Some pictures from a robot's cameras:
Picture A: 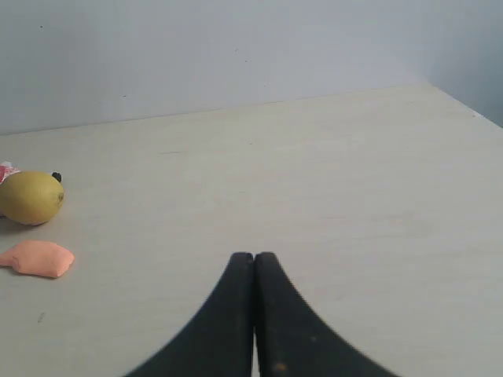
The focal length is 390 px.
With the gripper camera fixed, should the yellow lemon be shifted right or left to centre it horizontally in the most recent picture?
Right.

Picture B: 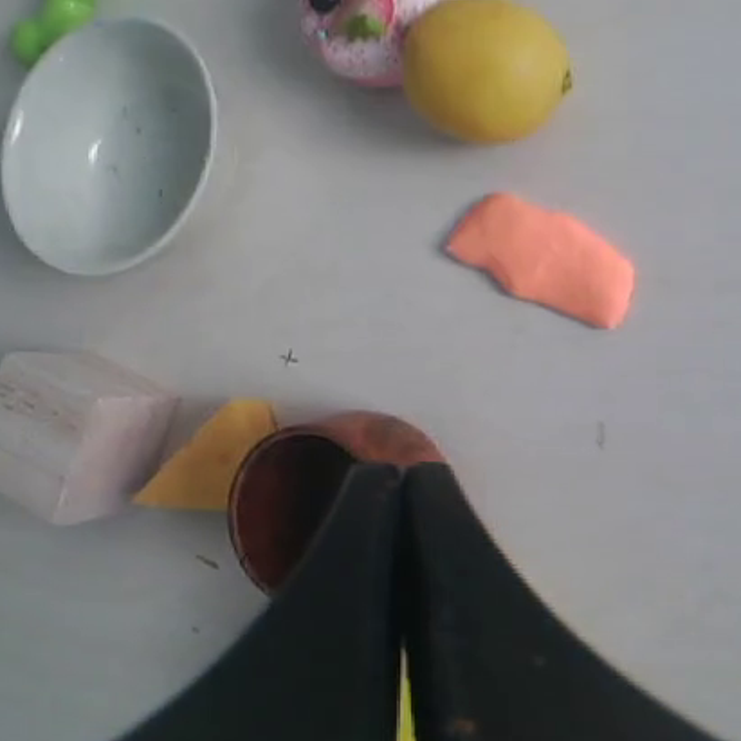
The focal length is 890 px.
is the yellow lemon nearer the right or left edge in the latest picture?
Right.

